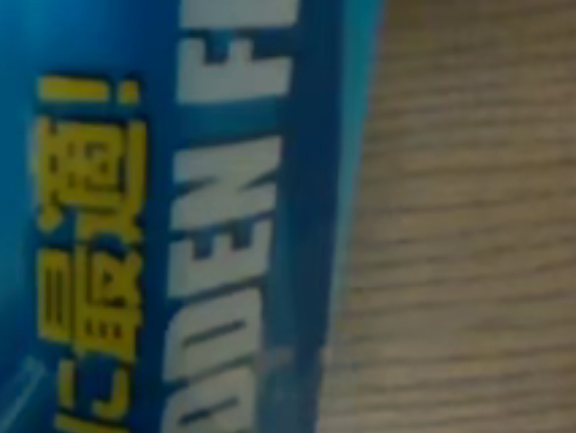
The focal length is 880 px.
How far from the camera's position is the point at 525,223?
171 millimetres

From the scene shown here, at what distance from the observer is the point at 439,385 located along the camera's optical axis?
18.1 centimetres

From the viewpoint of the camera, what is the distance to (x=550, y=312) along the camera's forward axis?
180 mm

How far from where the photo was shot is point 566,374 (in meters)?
0.187

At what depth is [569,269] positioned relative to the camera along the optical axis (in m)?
0.177

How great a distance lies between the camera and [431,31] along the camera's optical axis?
0.152 meters

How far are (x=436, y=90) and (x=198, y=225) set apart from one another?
11.1cm

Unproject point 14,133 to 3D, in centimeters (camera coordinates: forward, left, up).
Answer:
(4.9, 1.6, 0.5)

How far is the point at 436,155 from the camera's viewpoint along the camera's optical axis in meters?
0.162

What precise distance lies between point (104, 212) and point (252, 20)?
0.046 ft

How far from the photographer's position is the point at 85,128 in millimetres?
49

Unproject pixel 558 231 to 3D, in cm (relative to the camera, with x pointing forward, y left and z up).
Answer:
(17.3, -4.7, -0.2)

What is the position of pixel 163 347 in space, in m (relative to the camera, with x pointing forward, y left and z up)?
(0.053, 0.008, -0.008)

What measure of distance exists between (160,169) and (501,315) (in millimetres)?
138

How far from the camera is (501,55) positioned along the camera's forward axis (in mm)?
157
